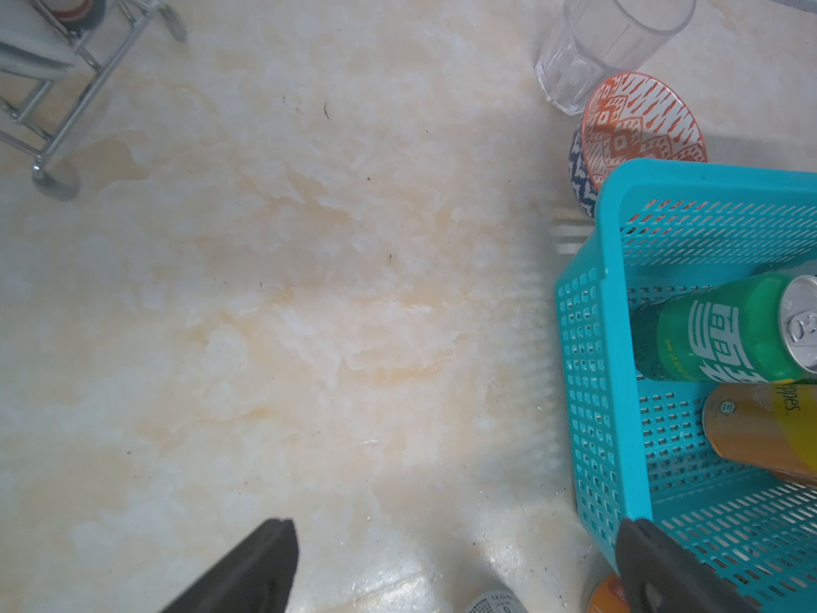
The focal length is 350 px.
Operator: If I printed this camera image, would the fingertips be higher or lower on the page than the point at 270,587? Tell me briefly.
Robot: In the camera image, the fingertips appear higher than the point at 270,587.
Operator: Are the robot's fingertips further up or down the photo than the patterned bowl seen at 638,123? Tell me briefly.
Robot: In the photo, the robot's fingertips appear further down.
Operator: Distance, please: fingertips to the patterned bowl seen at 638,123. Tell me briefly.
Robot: 30.8 centimetres.
